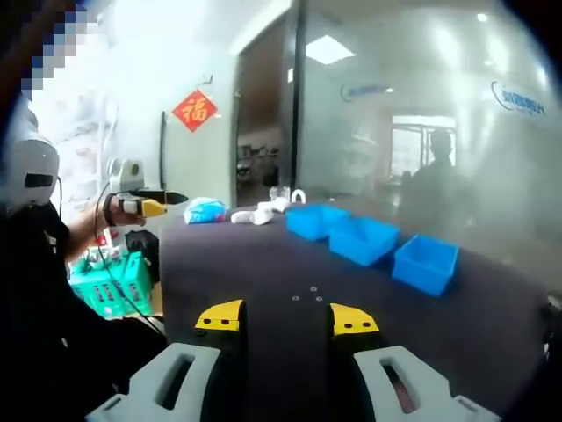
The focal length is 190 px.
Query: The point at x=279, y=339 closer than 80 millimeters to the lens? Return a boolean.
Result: false
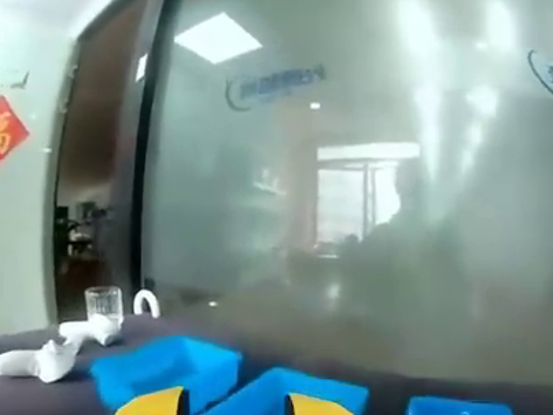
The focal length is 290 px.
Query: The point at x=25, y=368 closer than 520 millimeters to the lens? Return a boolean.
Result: true
